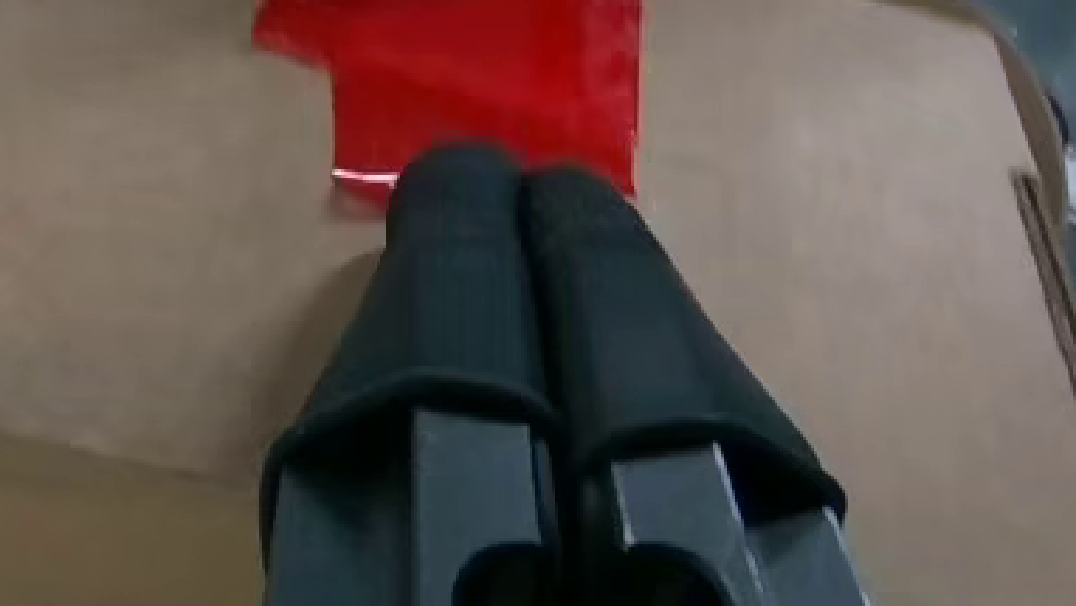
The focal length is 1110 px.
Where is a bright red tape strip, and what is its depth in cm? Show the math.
Position in the image: (466, 12)
Opposite edges: (260, 11), (641, 23)
Apparent size = √((641 − 260)² + (23 − 11)²) = 381 px
Physical size ≈ 4.7 cm
Distance from the camera = focal length × physical size / apparent size = 1110 × 4.7 / 381 = 13.7 cm
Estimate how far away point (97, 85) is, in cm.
11.2
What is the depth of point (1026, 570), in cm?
10.0
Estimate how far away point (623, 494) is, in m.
0.061
